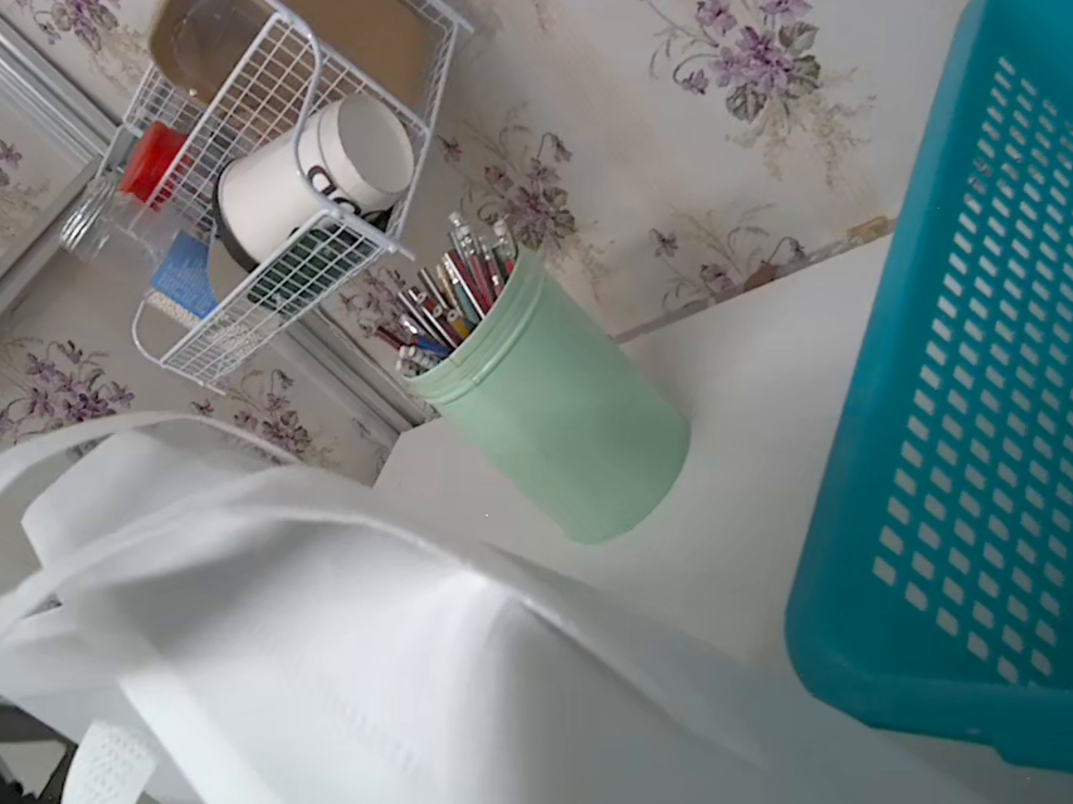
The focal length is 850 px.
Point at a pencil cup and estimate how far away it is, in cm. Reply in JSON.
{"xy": [542, 393], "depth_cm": 47.8}
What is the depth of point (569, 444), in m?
0.491
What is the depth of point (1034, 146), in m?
0.354
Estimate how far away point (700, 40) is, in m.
0.529
